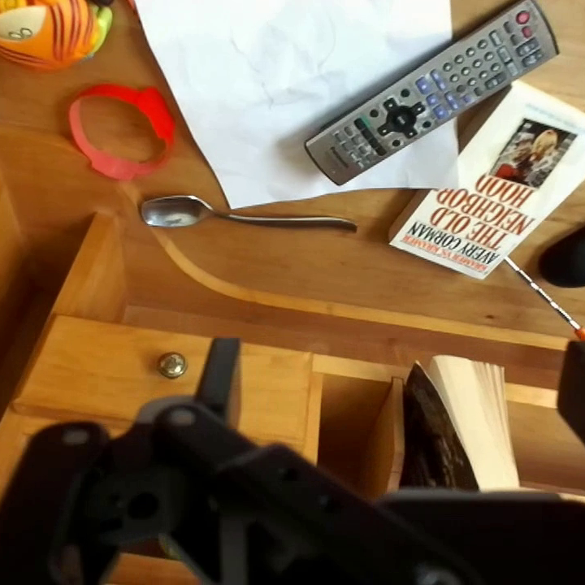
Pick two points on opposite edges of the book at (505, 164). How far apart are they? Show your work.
Physical span ~ 17.8 cm
Edge pixels: (415, 255), (566, 104)
Span in the image = sqrt((566 - 415)**2 + (255 - 104)**2) = 214 px
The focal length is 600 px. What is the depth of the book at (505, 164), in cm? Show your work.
Depth = focal length * physical span / span in the image = 600 * 17.8 / 214 = 49.9 cm
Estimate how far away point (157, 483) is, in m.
0.114
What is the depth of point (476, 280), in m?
0.606
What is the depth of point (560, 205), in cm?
52.7
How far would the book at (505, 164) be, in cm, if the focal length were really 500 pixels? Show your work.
Depth = focal length * physical span / span in the image = 500 * 17.8 / 214 = 41.6 cm
